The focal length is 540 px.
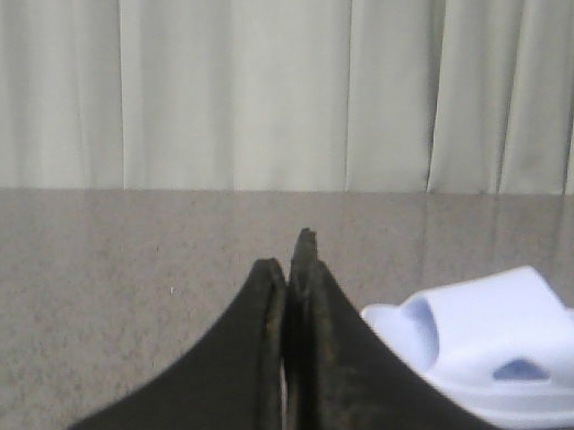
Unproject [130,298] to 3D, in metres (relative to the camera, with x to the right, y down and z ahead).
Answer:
(-0.129, 0.069, 0.454)

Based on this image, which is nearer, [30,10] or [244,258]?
[244,258]

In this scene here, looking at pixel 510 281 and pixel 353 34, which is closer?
pixel 510 281

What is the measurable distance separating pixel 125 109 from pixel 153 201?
0.433ft

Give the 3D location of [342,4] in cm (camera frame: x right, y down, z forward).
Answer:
(7.3, -27.5, 68.8)

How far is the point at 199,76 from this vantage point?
717 mm

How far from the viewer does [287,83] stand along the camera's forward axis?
72.3cm

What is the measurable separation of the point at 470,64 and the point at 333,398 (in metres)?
0.719

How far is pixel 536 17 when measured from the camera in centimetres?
69.4

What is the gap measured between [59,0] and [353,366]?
733 mm

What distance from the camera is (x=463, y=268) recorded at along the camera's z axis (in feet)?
1.714

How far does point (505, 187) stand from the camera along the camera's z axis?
77.5 cm

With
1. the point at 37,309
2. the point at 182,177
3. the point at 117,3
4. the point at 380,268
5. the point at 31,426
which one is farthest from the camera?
the point at 182,177

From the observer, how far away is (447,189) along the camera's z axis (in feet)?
2.537

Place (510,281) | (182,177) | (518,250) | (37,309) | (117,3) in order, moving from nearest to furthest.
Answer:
1. (510,281)
2. (37,309)
3. (518,250)
4. (117,3)
5. (182,177)

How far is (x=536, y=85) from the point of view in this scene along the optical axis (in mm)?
728

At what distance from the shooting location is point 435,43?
0.706 m

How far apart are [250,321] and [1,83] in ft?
2.461

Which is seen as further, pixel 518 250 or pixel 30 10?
pixel 30 10

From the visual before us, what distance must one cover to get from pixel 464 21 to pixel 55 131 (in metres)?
0.569

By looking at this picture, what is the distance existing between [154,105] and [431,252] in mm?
417

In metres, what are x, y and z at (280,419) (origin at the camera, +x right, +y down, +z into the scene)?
(-0.001, 0.029, 0.080)

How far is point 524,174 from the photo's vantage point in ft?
2.526
